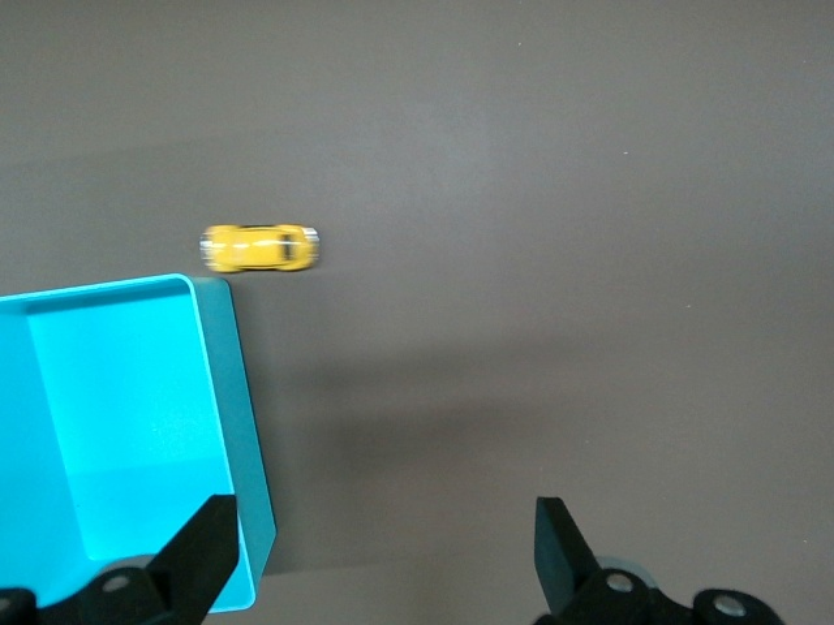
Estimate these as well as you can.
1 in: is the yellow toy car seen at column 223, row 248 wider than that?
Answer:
yep
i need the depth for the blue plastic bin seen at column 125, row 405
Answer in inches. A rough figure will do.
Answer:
22
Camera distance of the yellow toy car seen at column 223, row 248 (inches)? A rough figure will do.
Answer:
20
